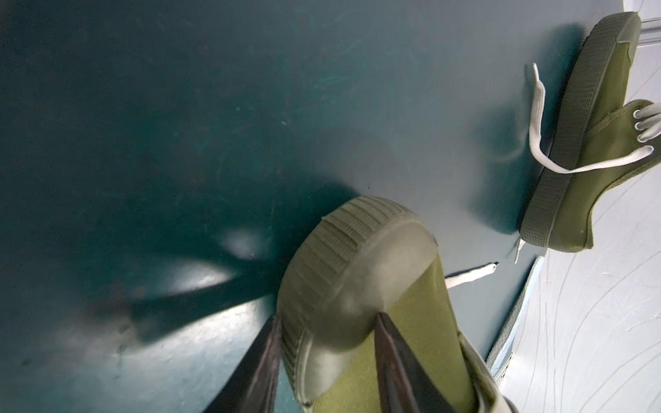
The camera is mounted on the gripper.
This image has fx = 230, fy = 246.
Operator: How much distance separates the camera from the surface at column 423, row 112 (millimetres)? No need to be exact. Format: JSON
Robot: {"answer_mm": 134}
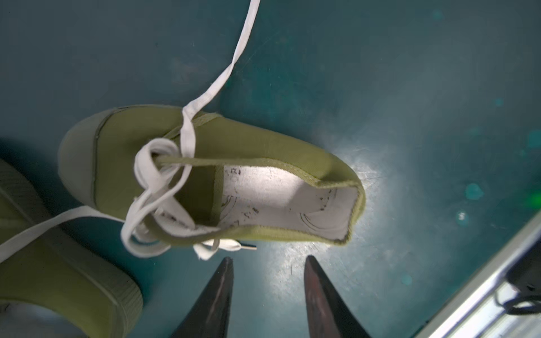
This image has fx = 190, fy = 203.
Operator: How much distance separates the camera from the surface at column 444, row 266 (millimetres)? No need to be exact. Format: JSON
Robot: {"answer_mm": 207}
